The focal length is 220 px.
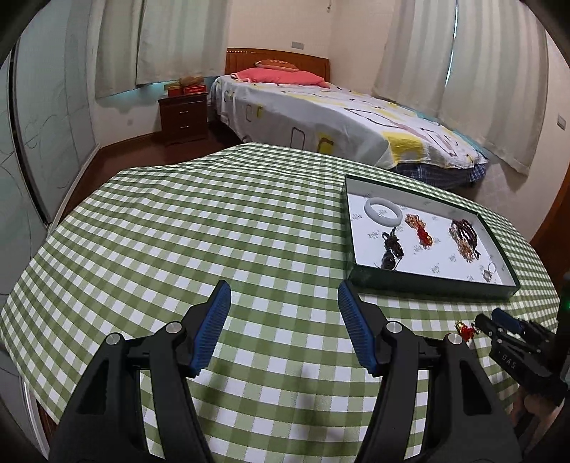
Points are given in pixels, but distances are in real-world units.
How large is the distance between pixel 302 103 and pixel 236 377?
90.9cm

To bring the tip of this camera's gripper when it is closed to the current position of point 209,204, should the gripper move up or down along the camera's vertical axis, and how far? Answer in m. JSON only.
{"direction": "up", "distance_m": 0.072}

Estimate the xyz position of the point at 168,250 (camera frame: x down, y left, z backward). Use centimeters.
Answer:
(2.5, 14.1, -24.0)

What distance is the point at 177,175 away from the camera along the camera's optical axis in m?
0.37

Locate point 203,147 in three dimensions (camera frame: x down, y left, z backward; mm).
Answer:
(-719, 710, -1736)

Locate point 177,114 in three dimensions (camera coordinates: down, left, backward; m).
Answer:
(-1.038, 0.968, -1.616)

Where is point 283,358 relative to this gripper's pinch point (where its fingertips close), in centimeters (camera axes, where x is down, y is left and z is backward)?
(7.5, 0.1, -3.4)

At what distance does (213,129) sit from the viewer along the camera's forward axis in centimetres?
208.6

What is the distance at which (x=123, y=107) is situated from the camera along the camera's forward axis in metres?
1.51

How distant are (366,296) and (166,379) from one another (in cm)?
21.5

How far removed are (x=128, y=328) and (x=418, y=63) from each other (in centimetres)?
230.0

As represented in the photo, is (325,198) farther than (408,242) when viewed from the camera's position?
Yes

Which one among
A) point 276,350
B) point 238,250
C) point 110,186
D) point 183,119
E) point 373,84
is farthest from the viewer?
point 373,84

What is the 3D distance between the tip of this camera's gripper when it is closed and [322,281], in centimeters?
11.2

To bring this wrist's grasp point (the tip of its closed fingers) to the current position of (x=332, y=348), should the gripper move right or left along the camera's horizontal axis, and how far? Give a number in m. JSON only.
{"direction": "right", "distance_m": 0.043}

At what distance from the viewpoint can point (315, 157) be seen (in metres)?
0.54

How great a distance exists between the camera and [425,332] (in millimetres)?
185

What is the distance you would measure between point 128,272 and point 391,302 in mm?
303

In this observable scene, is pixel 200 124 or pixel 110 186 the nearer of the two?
pixel 110 186

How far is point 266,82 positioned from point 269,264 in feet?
6.36

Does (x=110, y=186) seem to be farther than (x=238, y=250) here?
Yes

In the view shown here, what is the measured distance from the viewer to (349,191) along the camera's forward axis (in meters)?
0.38

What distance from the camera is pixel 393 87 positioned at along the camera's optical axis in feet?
5.19

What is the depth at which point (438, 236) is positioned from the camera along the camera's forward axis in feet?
1.03

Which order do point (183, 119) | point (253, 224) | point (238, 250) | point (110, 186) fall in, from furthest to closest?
1. point (183, 119)
2. point (110, 186)
3. point (253, 224)
4. point (238, 250)

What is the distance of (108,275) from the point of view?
7.71 inches

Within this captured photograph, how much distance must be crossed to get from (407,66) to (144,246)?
225.2 cm
